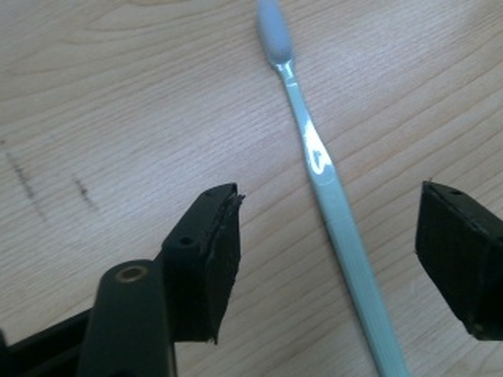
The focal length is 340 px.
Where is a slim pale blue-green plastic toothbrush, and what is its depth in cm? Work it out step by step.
Pixel: (330, 195)
Edge pixels: (315, 194), (342, 185)
Size in the image = sqrt((342 - 315)^2 + (194 - 185)^2) = 28 px
Actual size: about 1.3 cm
Depth = focal length * actual size / size in the image = 340 * 1.3 / 28 = 15.8 cm
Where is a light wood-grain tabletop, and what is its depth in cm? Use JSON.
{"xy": [118, 95], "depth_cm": 15.6}
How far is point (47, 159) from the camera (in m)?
0.15
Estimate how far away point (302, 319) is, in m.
0.16
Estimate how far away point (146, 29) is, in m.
0.16
